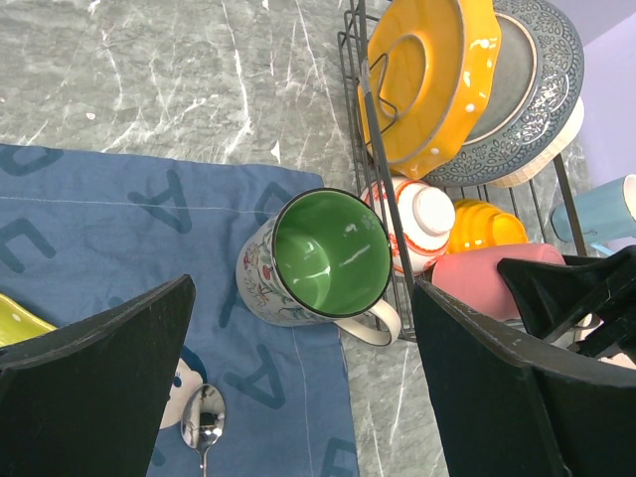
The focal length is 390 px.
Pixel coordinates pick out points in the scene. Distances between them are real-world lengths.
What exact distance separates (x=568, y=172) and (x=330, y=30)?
479mm

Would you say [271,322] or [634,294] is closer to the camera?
[634,294]

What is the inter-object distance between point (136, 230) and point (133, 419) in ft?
0.86

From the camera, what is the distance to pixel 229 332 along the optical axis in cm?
34.6

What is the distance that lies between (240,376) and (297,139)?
0.840 feet

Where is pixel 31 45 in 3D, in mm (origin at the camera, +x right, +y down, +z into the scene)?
(-252, -173, 340)

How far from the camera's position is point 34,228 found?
0.983ft

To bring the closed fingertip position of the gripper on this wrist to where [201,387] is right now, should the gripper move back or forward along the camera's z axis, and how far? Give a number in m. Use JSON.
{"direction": "forward", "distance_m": 0.167}

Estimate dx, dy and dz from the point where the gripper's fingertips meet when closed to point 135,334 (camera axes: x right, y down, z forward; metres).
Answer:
(-0.043, 0.007, -0.045)

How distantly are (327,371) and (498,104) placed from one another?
0.31m

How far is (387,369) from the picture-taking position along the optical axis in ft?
1.36

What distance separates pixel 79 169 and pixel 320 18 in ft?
1.15

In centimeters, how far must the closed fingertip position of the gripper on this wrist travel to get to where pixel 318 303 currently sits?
23.5

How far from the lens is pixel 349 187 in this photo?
0.45m

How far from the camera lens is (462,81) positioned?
0.31 meters

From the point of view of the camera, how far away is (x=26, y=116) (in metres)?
0.32

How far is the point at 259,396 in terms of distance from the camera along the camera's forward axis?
345mm

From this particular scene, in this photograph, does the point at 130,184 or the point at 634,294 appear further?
the point at 130,184

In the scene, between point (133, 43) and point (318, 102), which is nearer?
point (133, 43)

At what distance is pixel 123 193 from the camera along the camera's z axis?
33.9cm

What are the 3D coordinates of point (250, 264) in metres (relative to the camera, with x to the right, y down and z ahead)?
(-0.053, 0.019, 0.316)

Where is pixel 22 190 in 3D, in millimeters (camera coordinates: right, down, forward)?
(-233, -40, 305)

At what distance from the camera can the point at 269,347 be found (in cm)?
35.9

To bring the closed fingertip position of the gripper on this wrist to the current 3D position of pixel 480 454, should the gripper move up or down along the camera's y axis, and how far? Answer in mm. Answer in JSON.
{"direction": "down", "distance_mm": 30}

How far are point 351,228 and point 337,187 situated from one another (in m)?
0.12

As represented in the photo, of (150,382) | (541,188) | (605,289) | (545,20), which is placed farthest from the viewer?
(541,188)

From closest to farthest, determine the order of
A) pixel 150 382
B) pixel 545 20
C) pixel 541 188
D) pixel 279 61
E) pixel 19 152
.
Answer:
1. pixel 150 382
2. pixel 19 152
3. pixel 545 20
4. pixel 279 61
5. pixel 541 188
